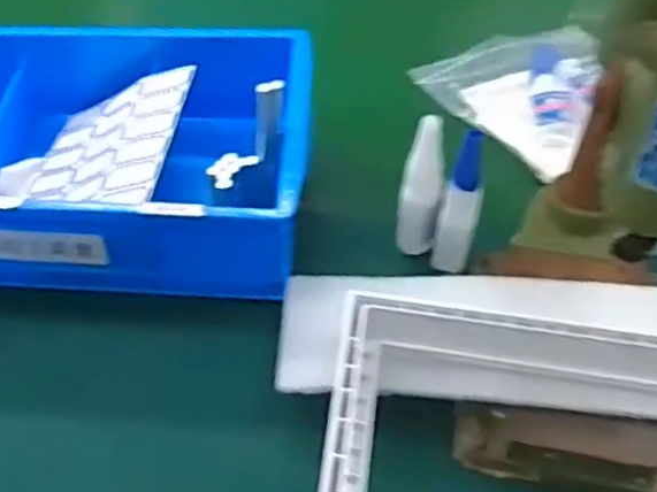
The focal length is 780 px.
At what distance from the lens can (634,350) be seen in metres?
0.434

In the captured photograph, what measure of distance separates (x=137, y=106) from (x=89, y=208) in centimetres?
12.1

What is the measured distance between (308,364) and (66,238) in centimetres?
17.6

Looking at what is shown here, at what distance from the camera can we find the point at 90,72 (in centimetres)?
65.9

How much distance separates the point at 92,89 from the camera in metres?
0.667

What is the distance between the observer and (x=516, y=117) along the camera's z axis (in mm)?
647

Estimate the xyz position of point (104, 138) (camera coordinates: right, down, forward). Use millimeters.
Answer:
(-166, -79, 556)

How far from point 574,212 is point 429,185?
9.3 cm

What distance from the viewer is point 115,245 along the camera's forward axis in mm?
492

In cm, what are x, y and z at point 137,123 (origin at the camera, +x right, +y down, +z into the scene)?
(-13.8, -8.8, 54.5)

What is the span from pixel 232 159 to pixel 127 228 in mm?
88

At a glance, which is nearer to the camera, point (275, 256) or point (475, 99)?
point (275, 256)

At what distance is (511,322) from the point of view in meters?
0.445

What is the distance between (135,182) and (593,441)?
1.019 feet

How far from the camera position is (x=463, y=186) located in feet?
1.634

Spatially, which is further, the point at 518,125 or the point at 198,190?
the point at 518,125

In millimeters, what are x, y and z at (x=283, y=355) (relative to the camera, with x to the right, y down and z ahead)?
(-28, 65, 464)

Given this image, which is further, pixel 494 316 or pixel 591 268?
pixel 591 268

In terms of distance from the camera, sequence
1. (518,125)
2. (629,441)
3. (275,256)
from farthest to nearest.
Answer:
(518,125) → (275,256) → (629,441)

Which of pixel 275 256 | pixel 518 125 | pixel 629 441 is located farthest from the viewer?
pixel 518 125

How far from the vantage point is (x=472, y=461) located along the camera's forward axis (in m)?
0.457

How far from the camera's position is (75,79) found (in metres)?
0.654

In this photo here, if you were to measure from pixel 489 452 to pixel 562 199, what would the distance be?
6.80 inches
